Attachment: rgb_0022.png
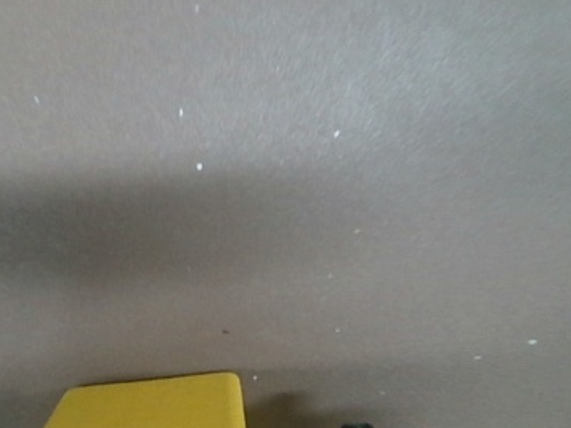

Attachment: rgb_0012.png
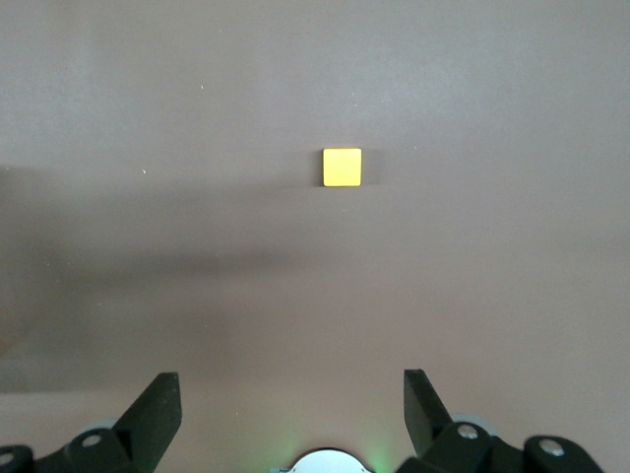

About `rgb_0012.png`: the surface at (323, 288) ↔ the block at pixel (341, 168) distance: 0.197 metres.
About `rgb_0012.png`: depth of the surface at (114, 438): 0.105 metres.
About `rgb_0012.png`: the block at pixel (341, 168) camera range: 0.526 metres.
